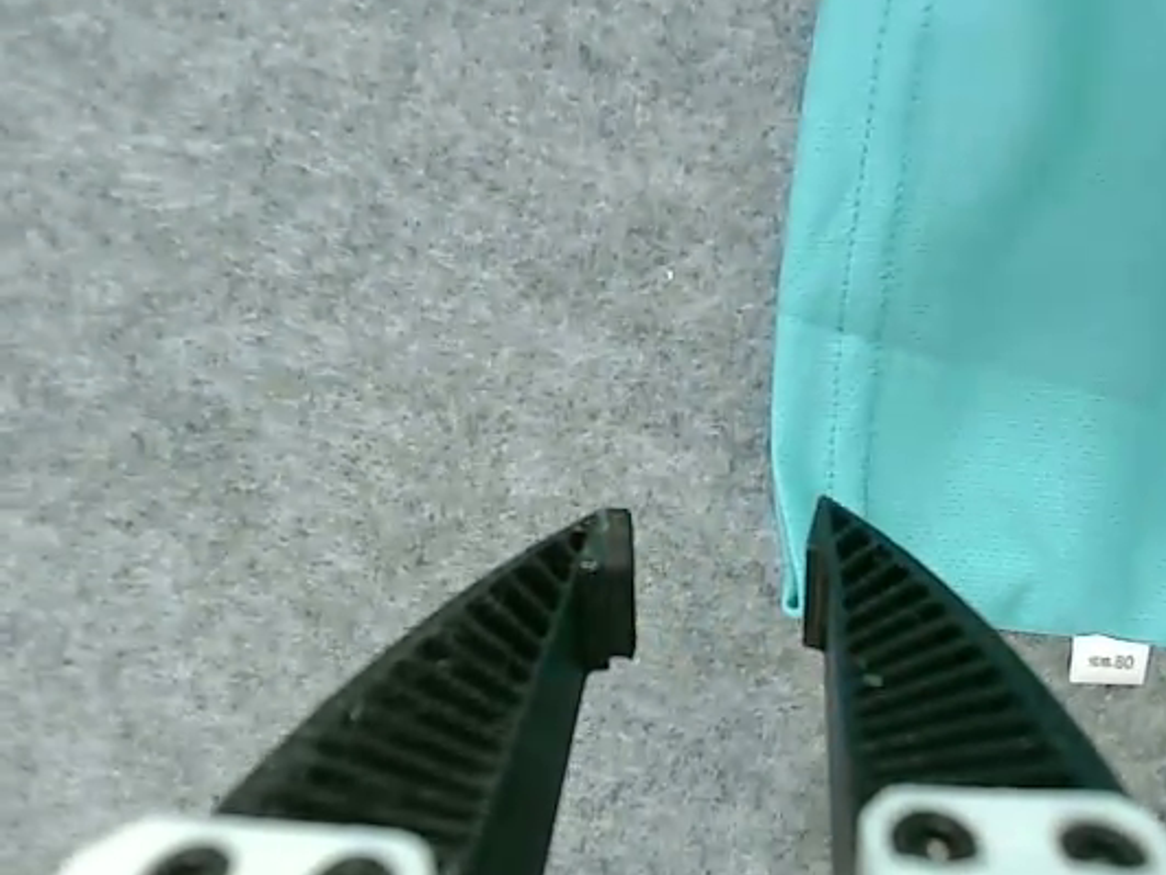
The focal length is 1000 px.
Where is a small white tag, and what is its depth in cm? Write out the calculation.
Position in the image: (1112, 663)
Endpoints: (1069, 658), (1148, 664)
Size in pixels = √((1148 − 1069)² + (664 − 658)²) = 79 px
Real size ≈ 1.6 cm
Distance = focal length × real size / size in pixels = 1000 × 1.6 / 79 = 20.3 cm
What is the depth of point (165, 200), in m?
0.184
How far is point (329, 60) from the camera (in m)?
0.176
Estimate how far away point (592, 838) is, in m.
0.218
